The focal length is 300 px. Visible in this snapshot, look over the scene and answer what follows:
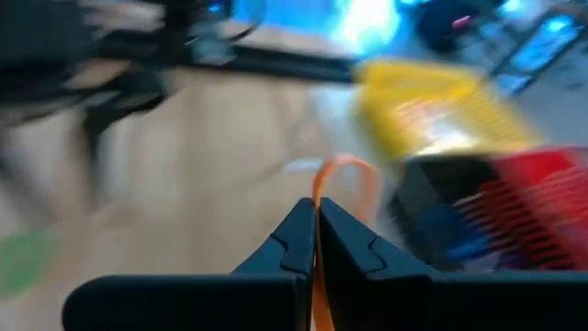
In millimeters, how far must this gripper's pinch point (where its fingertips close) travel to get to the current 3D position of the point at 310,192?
298

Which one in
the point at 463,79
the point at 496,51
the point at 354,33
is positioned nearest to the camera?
the point at 463,79

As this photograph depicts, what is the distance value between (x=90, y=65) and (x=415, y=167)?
45.9cm

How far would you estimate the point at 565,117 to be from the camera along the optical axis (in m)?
2.848

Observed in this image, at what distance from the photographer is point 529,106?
276.3 centimetres

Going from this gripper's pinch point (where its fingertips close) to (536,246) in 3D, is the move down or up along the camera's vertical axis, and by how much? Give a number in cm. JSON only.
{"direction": "down", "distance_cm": 4.4}

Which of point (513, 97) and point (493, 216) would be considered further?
point (513, 97)

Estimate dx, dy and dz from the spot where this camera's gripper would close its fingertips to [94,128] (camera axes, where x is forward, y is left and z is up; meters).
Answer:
(0.109, 0.156, 0.045)

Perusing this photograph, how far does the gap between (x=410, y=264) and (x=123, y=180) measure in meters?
0.349

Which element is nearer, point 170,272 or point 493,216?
point 493,216

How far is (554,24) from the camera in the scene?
266.8 cm

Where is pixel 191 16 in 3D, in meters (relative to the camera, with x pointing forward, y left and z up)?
(0.443, 0.150, 0.220)

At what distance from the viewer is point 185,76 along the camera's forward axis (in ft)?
1.560

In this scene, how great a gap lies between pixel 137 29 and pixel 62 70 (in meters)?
0.337

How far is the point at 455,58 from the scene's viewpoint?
117.44 inches

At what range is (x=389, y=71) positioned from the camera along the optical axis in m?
0.287

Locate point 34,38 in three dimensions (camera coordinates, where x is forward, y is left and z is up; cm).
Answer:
(15.4, 13.4, 6.5)

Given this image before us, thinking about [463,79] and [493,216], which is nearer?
[493,216]

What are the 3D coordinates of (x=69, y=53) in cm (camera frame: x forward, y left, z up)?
(17.0, 12.8, 6.3)

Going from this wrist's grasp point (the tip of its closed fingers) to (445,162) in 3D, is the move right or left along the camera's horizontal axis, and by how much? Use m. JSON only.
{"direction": "right", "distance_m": 0.106}

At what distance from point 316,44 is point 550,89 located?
376.7 cm

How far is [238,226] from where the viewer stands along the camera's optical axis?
345 mm

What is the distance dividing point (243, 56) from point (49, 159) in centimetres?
32.5

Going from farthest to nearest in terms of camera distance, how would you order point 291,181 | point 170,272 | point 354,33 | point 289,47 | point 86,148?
point 354,33 > point 289,47 > point 291,181 > point 170,272 > point 86,148

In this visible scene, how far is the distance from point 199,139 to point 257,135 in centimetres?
8.3

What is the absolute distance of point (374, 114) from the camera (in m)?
0.280

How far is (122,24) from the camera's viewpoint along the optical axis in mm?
482
